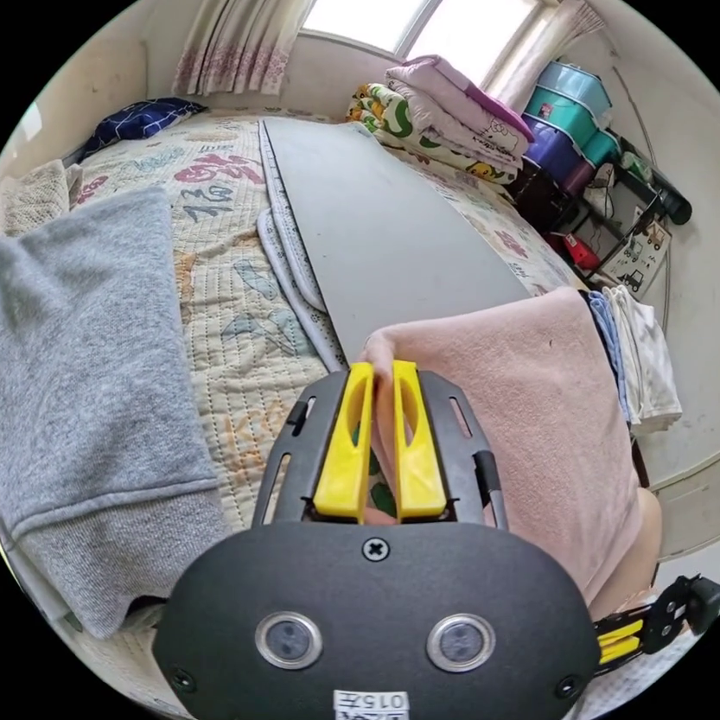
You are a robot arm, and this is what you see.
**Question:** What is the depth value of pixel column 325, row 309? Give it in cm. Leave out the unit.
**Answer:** 33.0

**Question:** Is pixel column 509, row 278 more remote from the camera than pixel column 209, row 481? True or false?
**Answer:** true

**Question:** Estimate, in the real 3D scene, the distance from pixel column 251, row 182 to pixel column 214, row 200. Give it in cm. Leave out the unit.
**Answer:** 12.2

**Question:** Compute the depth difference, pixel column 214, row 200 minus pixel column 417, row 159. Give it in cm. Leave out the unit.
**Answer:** -74.5

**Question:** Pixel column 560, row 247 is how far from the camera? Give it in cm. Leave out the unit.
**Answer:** 178.7

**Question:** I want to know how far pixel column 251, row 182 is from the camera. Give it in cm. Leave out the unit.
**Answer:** 47.3

